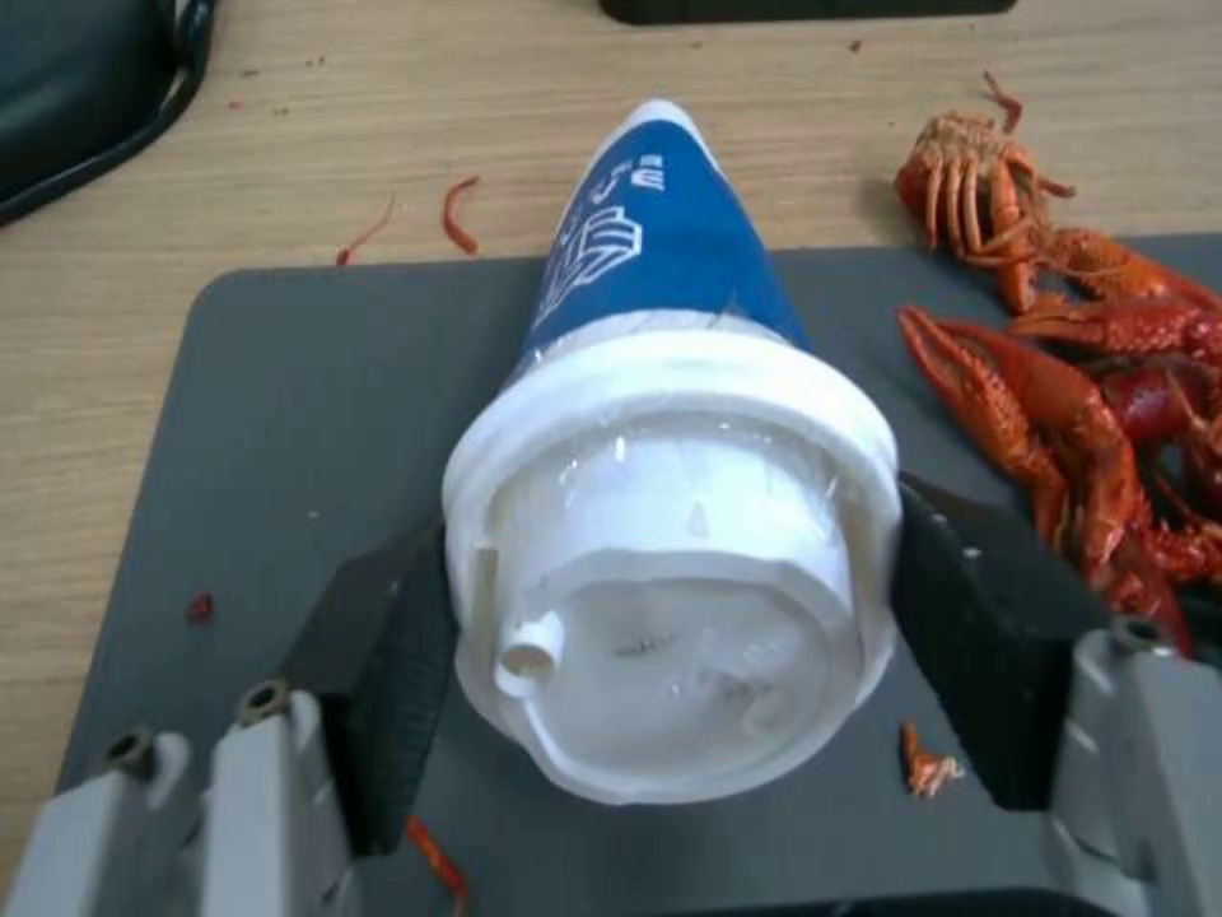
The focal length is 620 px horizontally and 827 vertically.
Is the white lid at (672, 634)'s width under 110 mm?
Yes.
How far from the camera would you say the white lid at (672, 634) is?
110 mm from the camera.
